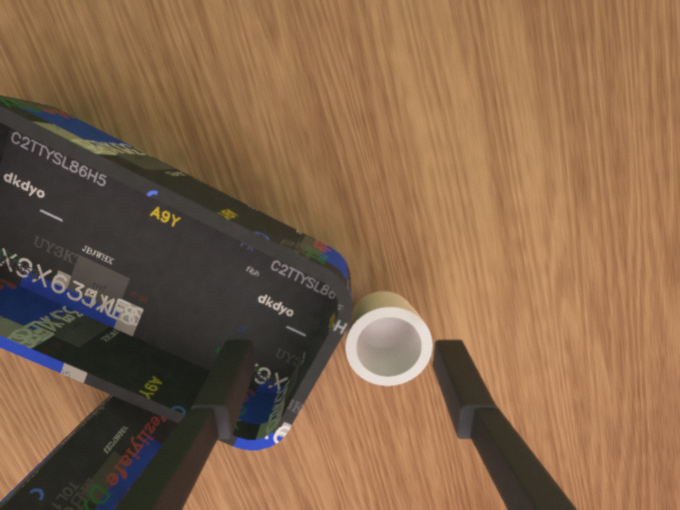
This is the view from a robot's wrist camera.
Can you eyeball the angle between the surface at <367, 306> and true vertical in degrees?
4°

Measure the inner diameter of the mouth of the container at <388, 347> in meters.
0.029 m

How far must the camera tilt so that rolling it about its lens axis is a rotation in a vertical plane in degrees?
76°

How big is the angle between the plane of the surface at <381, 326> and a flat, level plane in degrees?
0°

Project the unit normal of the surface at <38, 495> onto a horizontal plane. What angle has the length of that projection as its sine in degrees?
90°

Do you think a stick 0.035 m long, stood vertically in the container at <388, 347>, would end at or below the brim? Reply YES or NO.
NO

